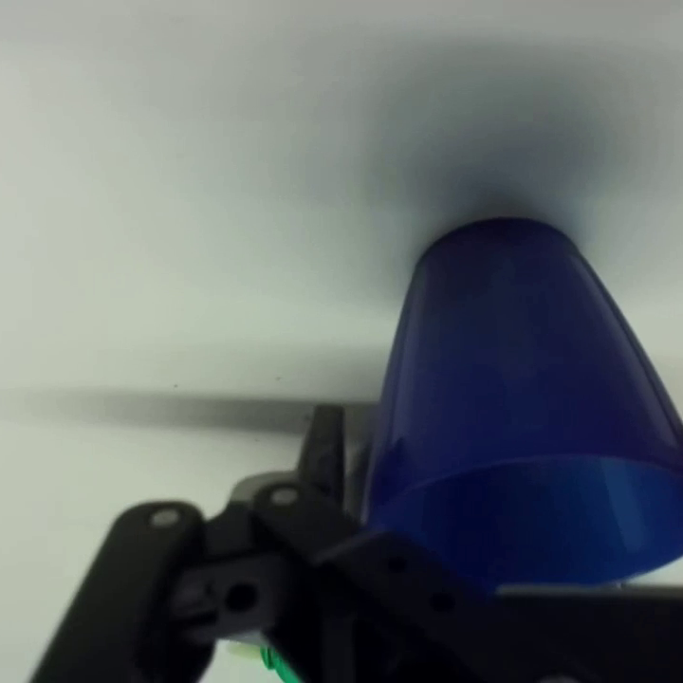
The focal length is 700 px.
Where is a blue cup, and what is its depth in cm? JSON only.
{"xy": [539, 477], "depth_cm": 17.7}
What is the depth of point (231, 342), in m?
0.231
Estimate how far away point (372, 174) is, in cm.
17.6
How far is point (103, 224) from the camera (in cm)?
19.0
